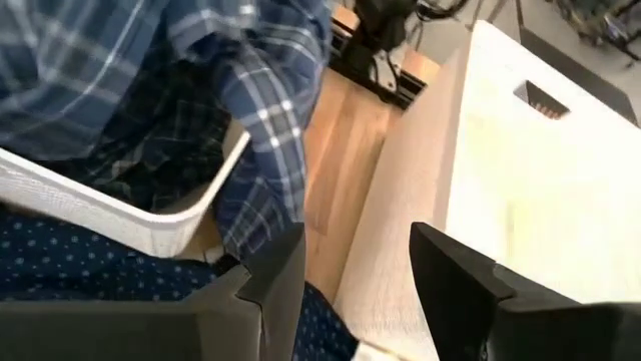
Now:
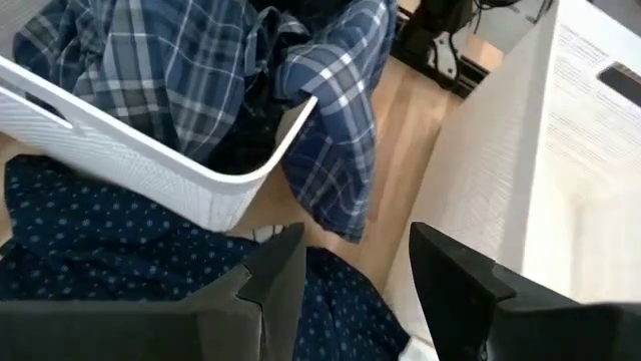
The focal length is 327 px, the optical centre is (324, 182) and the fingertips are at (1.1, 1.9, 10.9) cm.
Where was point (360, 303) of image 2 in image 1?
[310, 315]
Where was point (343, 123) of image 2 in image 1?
[274, 163]
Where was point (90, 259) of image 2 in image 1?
[26, 297]
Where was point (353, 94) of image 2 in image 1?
[286, 137]
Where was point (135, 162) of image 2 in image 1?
[70, 202]
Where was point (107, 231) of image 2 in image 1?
[44, 267]
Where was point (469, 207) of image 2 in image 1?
[405, 220]
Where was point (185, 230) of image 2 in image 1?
[131, 259]
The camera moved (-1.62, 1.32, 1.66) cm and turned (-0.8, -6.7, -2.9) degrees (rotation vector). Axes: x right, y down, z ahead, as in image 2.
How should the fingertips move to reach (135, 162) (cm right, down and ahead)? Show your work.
In image 1: (70, 202)
Lens distortion: small
Corrected for the turn = (70, 202) rotated by (0.8, 6.7, 2.9) degrees = (126, 185)
Disparity in y = 185 - 162 = 23 px
Pixels from centre = 185 - 182 = 3 px
Depth = (focal length * move down - pixels from centre * move ahead) / disparity = (327 * 1.32 - 3 * 1.66) / 23 = (431.64 - 4.98) / 23 = 426.66 / 23 = 18.6 cm
Right of the camera: about -10.9 cm
Down from the camera: about -1.1 cm
From the fingertips = (right, down, depth) - fingertips = (-10.9, -1.1, 18.6) - (1.1, 1.9, 10.9) = (-12.0, -3.0, 7.7) cm
Would closing now pinch that exact spot? no
